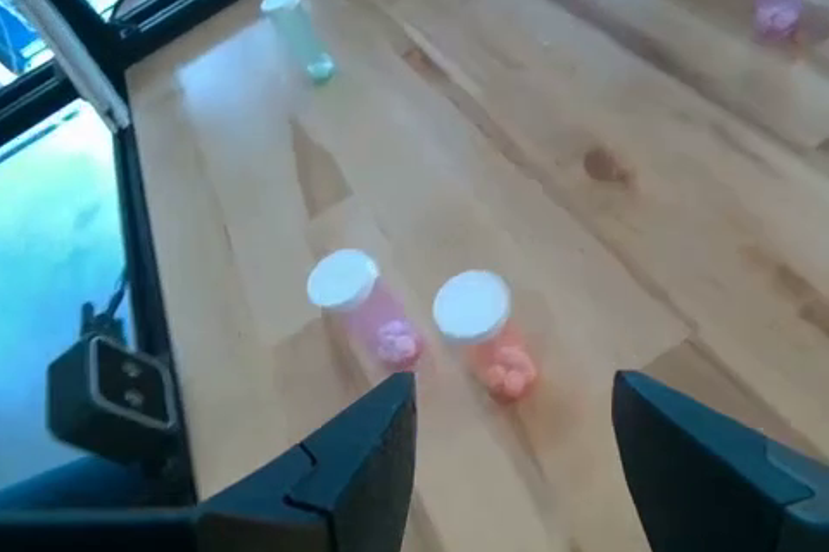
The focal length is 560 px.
Prompt: Held up as a printed transparency and seen from its reverse side, which side of the white cap at column 472, row 295 would the light pink bottle at column 346, row 288 be on, right or left?
Response: right

Prompt: Cutting the photo along a vertical line between the white cap at column 472, row 295 and the light pink bottle at column 346, row 288, which half, left or right, would the white cap at column 472, row 295 end up in?
Response: right

